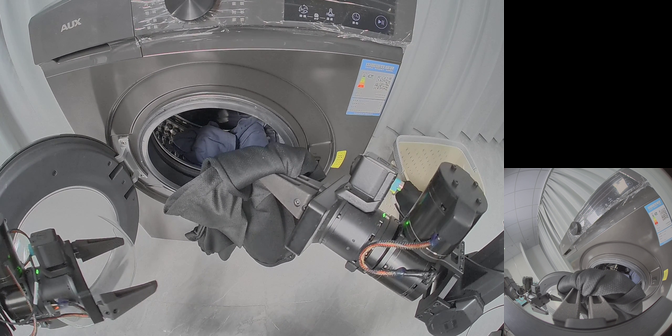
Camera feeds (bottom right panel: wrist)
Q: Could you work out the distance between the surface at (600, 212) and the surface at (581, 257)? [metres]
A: My estimate is 0.234 metres.
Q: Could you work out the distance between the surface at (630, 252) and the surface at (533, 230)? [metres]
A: My estimate is 3.615 metres.
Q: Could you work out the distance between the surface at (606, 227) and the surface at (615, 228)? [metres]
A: My estimate is 0.026 metres.
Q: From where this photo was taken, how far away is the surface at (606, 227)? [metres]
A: Roughly 0.162 metres.
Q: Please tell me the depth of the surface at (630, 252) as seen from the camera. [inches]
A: It's about 6.3 inches away.
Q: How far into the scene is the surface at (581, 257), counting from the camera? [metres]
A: 0.313 metres or so.
